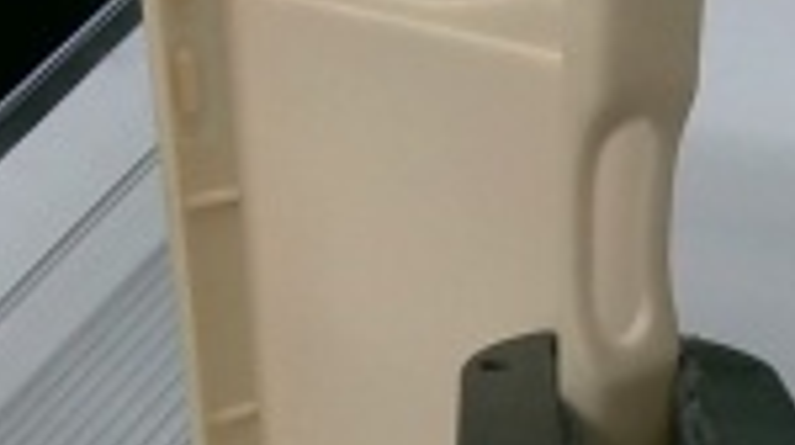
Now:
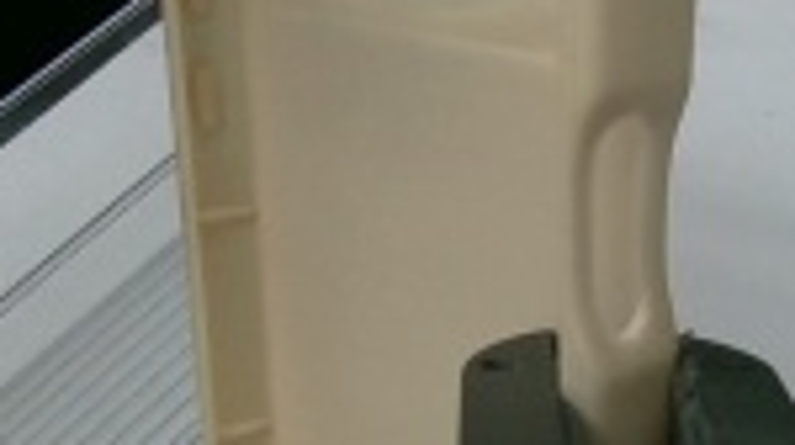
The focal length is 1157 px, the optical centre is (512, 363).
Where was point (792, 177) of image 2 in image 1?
[747, 137]
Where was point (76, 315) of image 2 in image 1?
[70, 329]
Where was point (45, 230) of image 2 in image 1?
[37, 247]
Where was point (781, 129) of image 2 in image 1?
[736, 89]
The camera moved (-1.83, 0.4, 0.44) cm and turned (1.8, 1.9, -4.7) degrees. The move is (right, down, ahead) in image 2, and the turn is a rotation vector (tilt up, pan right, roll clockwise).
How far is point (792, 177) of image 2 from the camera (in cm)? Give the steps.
Same point in image 1: (747, 137)
Lens distortion: small
Corrected for the turn = (747, 137) rotated by (-1.8, -1.9, 4.7) degrees = (722, 194)
Disparity in x = 722 − 792 = -70 px
Pixels from centre = 722 − 512 = 210 px
Depth = (focal length × move right − pixels from centre × move ahead) ÷ disparity = (1157 × (-1.83) − 210 × 0.44) ÷ (-70) = (-2117.31 − 92.4) ÷ (-70) = -2209.71 ÷ (-70) = 31.6 cm
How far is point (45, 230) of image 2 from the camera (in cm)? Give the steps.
Same point in image 1: (37, 247)
Lens distortion: small
Corrected for the turn = (37, 247) rotated by (-1.8, -1.9, 4.7) degrees = (3, 242)
Disparity in x = 3 − 45 = -42 px
Pixels from centre = 3 − 512 = -509 px
Depth = (focal length × move right − pixels from centre × move ahead) ÷ disparity = (1157 × (-1.83) − (-509) × 0.44) ÷ (-42) = (-2117.31 − (-223.96)) ÷ (-42) = -1893.35 ÷ (-42) = 45.1 cm
